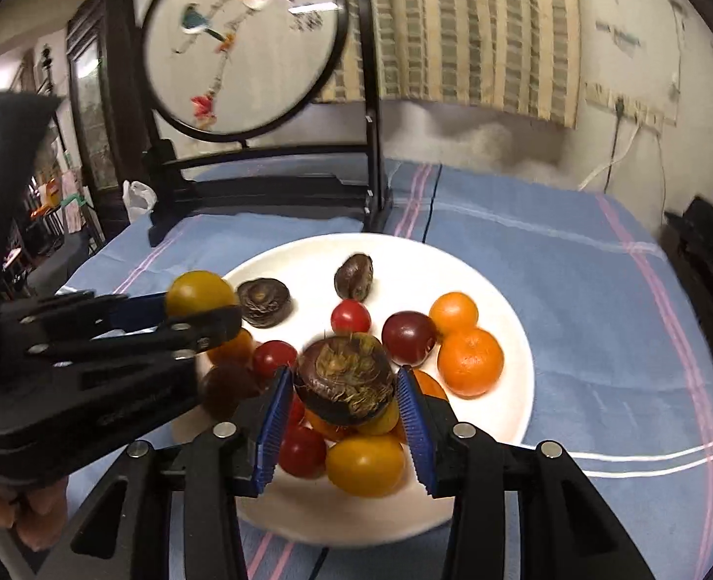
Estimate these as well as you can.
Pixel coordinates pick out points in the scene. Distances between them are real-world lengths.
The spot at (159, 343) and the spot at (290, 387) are 5cm apart.
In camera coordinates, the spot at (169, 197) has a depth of 41cm.
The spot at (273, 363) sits 19cm from the camera.
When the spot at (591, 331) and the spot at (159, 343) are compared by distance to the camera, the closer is the spot at (159, 343).
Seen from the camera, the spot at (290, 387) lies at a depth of 11cm.
